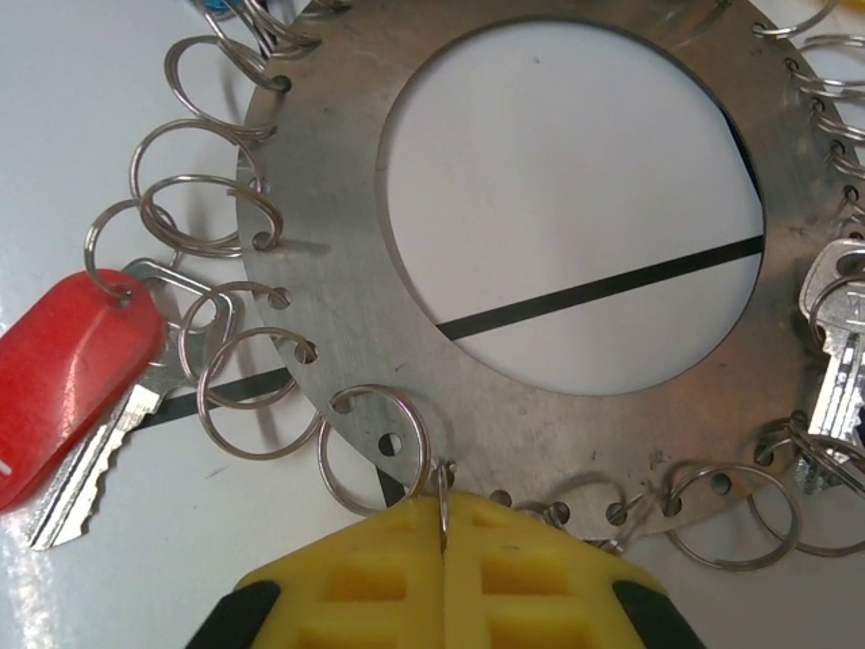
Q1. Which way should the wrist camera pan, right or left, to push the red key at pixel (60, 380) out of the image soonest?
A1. right

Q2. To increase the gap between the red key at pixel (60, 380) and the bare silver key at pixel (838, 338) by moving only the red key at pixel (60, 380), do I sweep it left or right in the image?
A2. left

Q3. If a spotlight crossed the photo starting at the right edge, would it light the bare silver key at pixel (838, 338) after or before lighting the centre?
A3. before

